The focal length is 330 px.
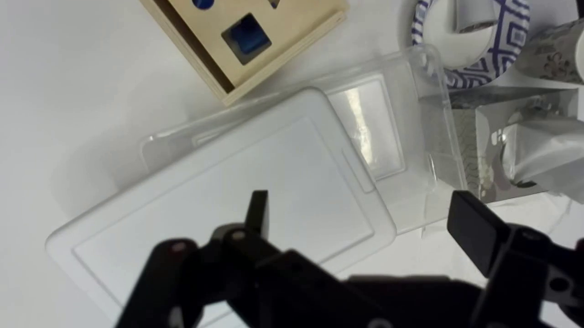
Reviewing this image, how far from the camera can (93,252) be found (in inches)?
13.91

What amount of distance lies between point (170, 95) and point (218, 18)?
0.171 meters

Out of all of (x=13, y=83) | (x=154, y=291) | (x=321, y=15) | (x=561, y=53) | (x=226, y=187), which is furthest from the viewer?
(x=13, y=83)

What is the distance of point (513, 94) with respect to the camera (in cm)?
37.4

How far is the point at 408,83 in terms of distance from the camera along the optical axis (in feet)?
1.527

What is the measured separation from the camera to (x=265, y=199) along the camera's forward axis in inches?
5.73

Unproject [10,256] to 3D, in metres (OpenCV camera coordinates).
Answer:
(-0.410, 0.132, 0.483)

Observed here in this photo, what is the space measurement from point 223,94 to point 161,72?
0.174m

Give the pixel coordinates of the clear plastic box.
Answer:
[410, 196]

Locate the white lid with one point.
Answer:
[219, 182]

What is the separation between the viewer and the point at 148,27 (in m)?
0.421

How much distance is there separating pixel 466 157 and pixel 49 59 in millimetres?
519

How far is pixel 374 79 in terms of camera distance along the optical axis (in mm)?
463

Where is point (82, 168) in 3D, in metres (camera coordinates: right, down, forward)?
(-0.291, 0.005, 0.459)

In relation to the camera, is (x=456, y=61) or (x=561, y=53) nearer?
(x=561, y=53)

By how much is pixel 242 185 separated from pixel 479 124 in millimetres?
257

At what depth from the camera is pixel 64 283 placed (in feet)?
1.651

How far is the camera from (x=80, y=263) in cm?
35.5

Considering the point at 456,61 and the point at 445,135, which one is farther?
the point at 456,61
